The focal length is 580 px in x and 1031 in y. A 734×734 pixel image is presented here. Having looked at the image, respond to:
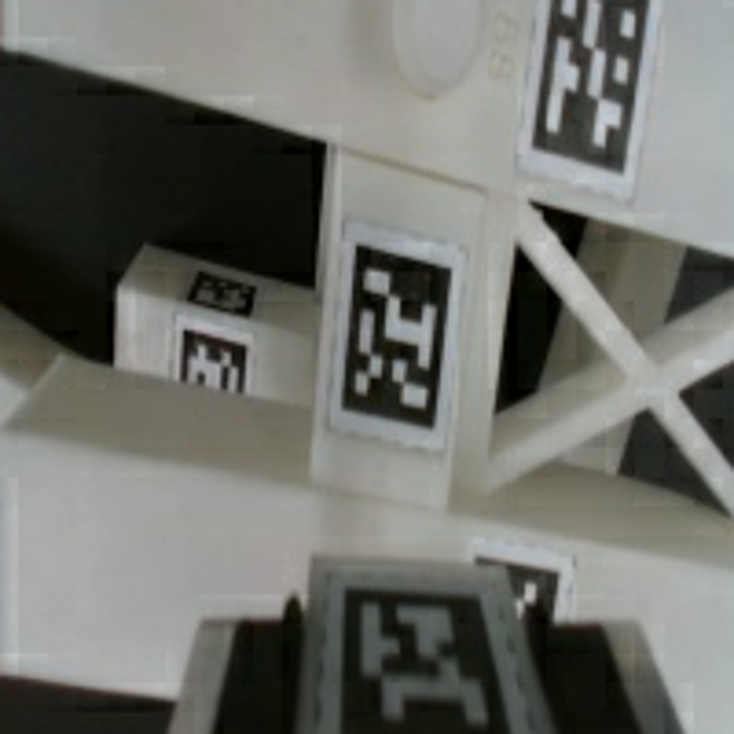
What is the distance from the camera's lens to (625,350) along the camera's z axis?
13.4 centimetres

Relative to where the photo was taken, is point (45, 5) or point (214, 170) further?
point (214, 170)

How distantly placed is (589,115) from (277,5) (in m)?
0.063

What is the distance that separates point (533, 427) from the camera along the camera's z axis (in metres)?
0.136

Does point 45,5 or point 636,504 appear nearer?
point 45,5

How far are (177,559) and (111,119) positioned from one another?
4.60 inches

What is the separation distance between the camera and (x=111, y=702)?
0.234 metres

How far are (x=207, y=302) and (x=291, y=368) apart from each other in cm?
3.0

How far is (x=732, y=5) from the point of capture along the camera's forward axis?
0.118 meters

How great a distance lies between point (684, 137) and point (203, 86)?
98 mm

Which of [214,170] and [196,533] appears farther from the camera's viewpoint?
[214,170]

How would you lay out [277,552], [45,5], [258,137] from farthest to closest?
1. [258,137]
2. [277,552]
3. [45,5]

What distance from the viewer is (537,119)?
0.116 metres

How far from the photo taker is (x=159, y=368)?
187 mm

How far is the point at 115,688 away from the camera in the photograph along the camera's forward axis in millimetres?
125

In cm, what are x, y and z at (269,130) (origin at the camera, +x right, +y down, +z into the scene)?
(-3.5, -4.8, 20.7)

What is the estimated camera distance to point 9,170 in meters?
0.202

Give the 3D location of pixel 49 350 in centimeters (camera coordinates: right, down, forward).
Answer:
(-10.8, -0.3, 19.9)

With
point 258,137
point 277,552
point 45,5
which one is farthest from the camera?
point 258,137

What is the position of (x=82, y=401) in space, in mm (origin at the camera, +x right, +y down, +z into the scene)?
(-61, 4, 127)

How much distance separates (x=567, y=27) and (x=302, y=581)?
3.32 inches

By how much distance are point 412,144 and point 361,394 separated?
0.031 metres

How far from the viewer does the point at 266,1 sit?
4.22 inches
